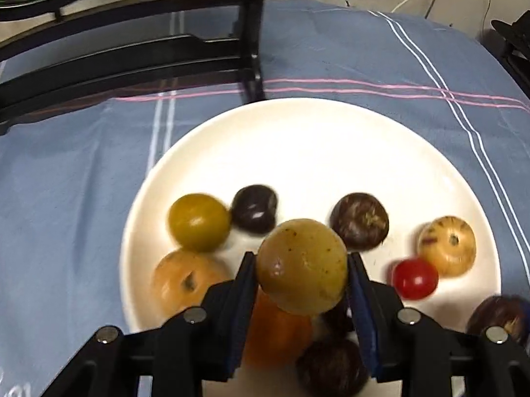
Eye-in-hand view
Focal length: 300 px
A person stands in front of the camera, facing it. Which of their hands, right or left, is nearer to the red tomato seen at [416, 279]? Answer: left
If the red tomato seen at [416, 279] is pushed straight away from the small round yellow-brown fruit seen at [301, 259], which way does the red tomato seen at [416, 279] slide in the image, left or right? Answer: right
